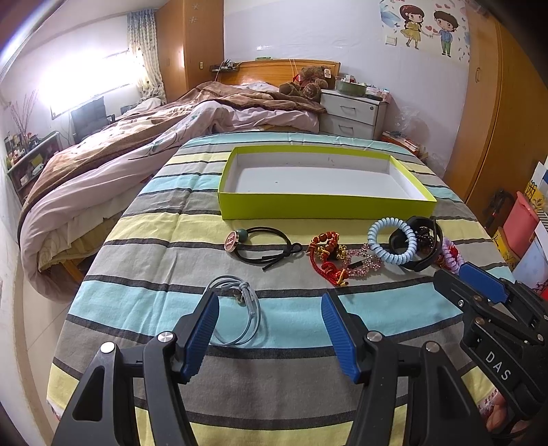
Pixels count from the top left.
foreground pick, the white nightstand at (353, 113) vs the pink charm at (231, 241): the pink charm
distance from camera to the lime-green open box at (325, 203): 21.6 centimeters
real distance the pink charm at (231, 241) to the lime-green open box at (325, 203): 10.5 centimeters
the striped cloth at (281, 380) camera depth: 11.5 centimeters
